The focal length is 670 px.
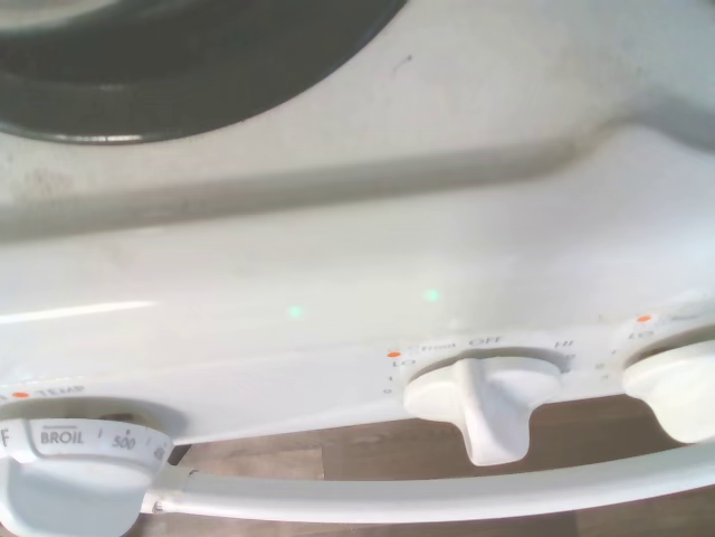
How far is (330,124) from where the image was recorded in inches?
6.63

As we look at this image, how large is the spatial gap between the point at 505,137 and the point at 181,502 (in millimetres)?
224

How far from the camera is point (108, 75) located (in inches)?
6.51

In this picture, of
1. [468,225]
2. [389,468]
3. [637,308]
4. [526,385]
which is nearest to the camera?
[468,225]

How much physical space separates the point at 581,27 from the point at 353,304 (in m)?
0.090

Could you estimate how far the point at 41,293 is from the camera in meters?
0.158

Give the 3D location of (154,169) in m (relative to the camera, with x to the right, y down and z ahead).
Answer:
(-0.053, -0.026, 0.168)

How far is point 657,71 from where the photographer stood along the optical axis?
0.553 feet

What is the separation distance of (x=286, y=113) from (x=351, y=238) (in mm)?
38

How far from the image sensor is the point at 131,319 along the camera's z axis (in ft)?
0.532

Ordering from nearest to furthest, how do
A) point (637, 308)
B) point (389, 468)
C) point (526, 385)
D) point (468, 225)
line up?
1. point (468, 225)
2. point (637, 308)
3. point (526, 385)
4. point (389, 468)

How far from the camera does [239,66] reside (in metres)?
0.166

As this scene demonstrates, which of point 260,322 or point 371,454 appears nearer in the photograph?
point 260,322

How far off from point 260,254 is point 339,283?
0.020 m

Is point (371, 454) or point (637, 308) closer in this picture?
point (637, 308)

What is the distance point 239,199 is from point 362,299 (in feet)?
0.129

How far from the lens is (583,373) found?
0.739ft

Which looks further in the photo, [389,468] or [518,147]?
[389,468]

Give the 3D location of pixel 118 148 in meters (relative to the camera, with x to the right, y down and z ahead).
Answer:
(-0.062, -0.031, 0.169)

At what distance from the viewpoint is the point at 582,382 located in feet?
0.772

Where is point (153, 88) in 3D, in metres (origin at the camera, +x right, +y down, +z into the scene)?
(-0.053, -0.045, 0.166)

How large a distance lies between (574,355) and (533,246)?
6.3 centimetres

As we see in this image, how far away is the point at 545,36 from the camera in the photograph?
169 millimetres
